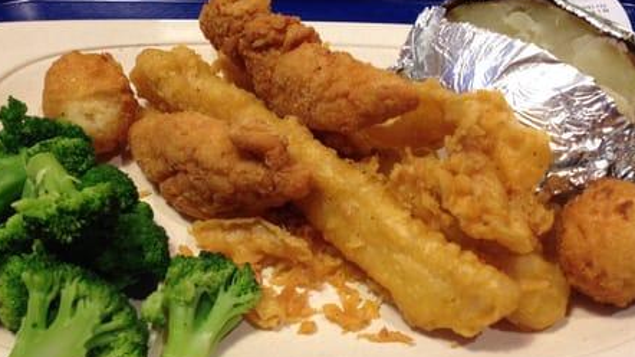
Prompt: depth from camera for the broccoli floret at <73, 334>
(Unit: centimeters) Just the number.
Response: 36.6

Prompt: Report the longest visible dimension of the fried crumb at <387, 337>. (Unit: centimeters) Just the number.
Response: 1.9

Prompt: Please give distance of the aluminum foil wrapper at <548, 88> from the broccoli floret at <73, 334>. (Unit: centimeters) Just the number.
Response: 17.9

